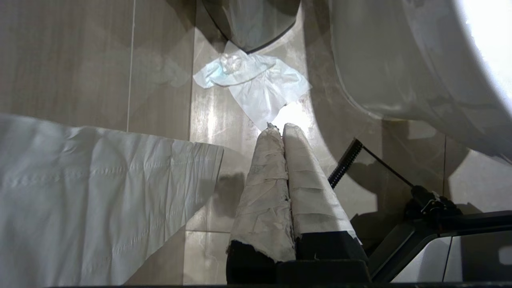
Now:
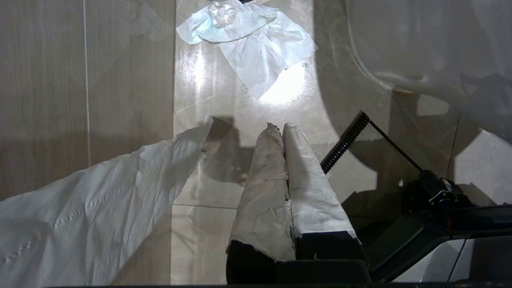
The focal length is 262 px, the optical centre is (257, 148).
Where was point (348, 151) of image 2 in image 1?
[346, 175]
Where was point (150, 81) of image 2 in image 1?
[171, 115]
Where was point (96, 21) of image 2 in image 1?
[137, 64]
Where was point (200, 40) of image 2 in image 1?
[212, 84]
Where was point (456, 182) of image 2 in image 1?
[454, 202]
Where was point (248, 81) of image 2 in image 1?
[253, 116]
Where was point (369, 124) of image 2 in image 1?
[362, 149]
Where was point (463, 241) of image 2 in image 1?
[450, 238]
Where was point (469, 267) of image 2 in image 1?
[460, 264]
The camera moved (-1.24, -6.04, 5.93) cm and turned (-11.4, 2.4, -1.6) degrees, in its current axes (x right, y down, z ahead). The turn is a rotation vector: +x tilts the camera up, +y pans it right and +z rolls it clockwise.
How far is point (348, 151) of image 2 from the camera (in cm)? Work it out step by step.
Match in image 1: (346, 175)
Lens distortion: small
Corrected for the turn = (346, 175) rotated by (11.4, -2.4, 1.6) degrees = (334, 125)
Shift in y = 125 - 151 = -26 px
Pixels from centre = 125 - 148 = -23 px
Depth = (focal length * move down - pixels from centre * move ahead) / shift = (262 * (-6.04) - (-23) * 5.93) / (-26) = (-1582.48 - (-136.39)) / (-26) = -1446.09 / (-26) = 55.6 cm
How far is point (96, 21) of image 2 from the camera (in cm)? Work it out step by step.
Match in image 1: (137, 64)
Lens distortion: small
Corrected for the turn = (137, 64) rotated by (11.4, -2.4, 1.6) degrees = (115, -5)
Shift in y = -5 - 21 = -26 px
Pixels from centre = -5 - 148 = -153 px
Depth = (focal length * move down - pixels from centre * move ahead) / shift = (262 * (-6.04) - (-153) * 5.93) / (-26) = (-1582.48 - (-907.29)) / (-26) = -675.19 / (-26) = 26.0 cm
